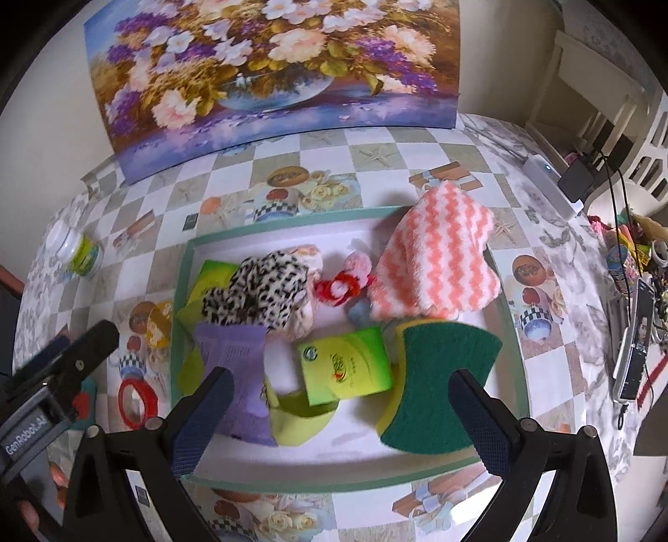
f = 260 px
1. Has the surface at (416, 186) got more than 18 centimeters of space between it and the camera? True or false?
True
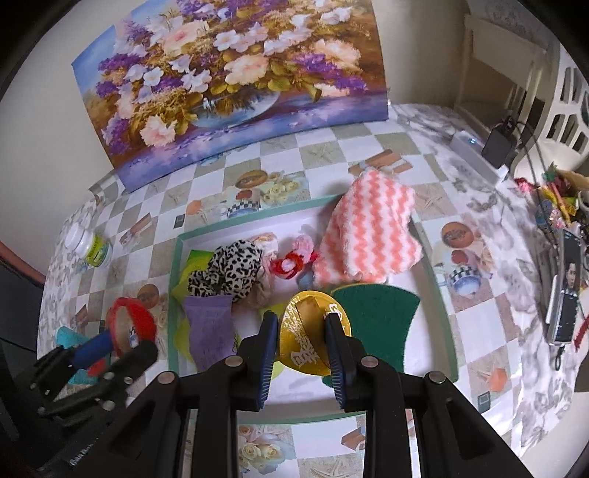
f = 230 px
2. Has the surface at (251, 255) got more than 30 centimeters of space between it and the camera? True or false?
False
